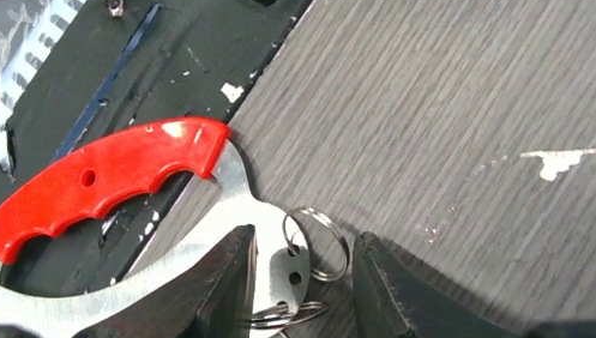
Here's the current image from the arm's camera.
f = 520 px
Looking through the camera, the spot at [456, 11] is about 16.1 centimetres away.
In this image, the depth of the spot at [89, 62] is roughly 22.4 centimetres.
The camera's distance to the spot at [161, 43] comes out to 21.0 centimetres.
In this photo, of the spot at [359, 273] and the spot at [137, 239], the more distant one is the spot at [137, 239].
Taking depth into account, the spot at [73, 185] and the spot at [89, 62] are 5.6 centimetres apart.
